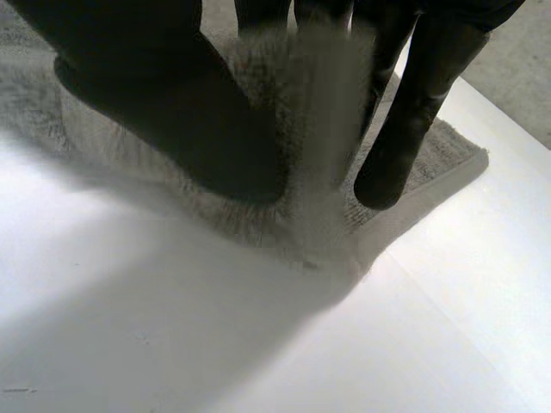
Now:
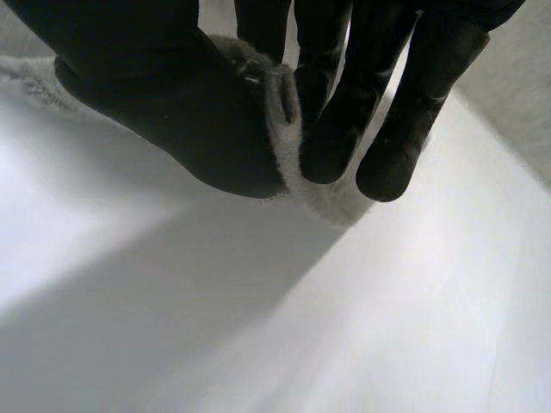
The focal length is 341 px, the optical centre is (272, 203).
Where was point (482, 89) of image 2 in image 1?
[545, 102]
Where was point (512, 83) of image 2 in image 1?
out of view
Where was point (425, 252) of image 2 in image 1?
[524, 249]
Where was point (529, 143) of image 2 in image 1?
out of view
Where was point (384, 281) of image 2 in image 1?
[488, 272]
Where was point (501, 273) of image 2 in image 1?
out of view
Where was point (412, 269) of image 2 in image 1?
[515, 264]
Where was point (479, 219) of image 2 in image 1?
out of view
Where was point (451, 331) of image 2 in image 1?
out of view
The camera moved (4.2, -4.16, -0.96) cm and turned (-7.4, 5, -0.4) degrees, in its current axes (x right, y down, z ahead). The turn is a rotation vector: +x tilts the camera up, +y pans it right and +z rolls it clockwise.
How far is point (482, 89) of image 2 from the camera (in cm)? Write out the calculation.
Match in image 1: (545, 102)
Lens distortion: small
Corrected for the turn = (545, 102) rotated by (7.4, -5, 0.4) degrees = (511, 62)
Disparity in x = 511 − 482 = 29 px
Pixels from centre = 511 − 272 = 239 px
Depth = (focal length × move right − pixels from centre × move ahead) / disparity = (341 × 4.2 − 239 × (-0.96)) / 29 = (1432.2 − (-229.44)) / 29 = 1661.64 / 29 = 57.3 cm
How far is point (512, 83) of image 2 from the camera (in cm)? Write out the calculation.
Match in image 1: out of view, so can't triangulate
Depth by eye ≈ 53.9 cm
